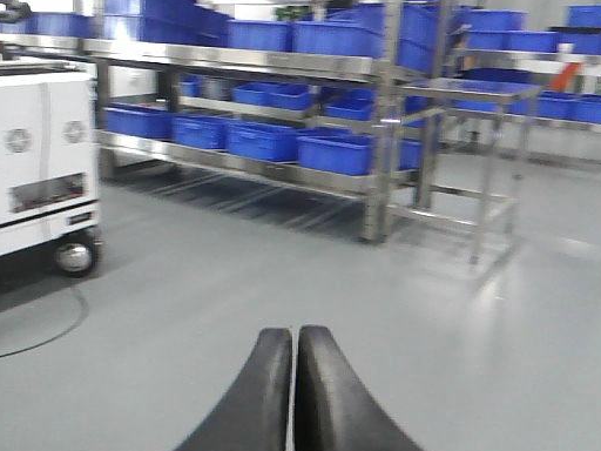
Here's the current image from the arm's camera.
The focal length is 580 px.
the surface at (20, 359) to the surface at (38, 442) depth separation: 36 cm.
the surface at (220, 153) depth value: 320 cm.
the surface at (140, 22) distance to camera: 319 cm.
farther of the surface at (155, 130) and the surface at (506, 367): The surface at (155, 130).
